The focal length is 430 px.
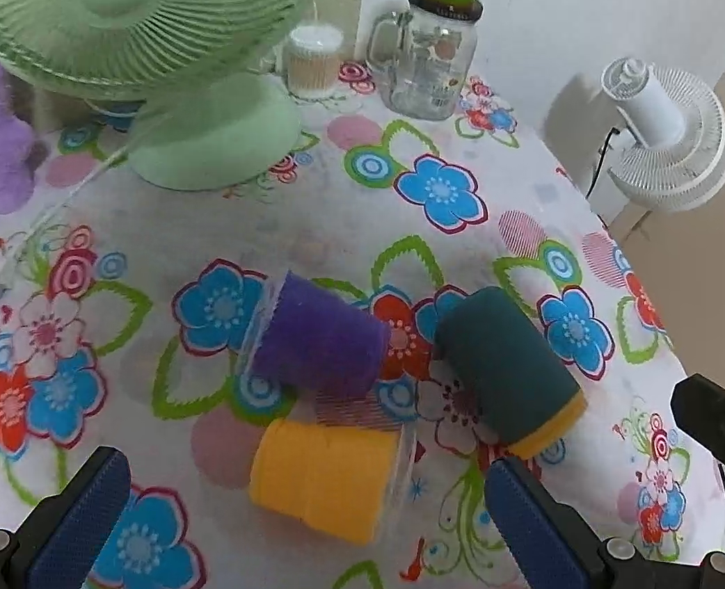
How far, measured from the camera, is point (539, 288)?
35.2 cm

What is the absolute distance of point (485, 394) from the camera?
263 millimetres

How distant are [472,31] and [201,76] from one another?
0.859 ft

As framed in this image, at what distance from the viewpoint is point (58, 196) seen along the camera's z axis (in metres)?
0.327

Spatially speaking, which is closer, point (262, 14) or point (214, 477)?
point (262, 14)

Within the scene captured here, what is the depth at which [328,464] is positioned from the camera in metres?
0.201

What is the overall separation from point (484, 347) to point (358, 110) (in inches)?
11.59

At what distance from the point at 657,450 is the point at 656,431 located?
0.018m

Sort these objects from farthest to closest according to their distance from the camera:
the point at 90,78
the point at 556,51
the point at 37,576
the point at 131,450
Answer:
the point at 556,51
the point at 131,450
the point at 90,78
the point at 37,576

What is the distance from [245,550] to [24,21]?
0.344 metres

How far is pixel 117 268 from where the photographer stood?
30.1 centimetres

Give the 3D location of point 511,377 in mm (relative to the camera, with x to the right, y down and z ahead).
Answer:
(94, 50, 254)

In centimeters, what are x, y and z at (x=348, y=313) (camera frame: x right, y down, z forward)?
(-0.8, 1.1, 25.0)

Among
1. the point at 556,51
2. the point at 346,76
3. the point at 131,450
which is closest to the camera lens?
the point at 131,450

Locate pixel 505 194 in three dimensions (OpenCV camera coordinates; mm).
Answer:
(143, -100, 402)

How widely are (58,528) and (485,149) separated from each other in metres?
0.466

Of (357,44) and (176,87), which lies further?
(357,44)

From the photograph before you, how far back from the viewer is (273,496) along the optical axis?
0.665 feet

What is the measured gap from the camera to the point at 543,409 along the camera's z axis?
0.242 metres

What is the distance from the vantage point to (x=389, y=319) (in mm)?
315

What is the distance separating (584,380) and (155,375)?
1.091 ft

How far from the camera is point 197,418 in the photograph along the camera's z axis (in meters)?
0.258
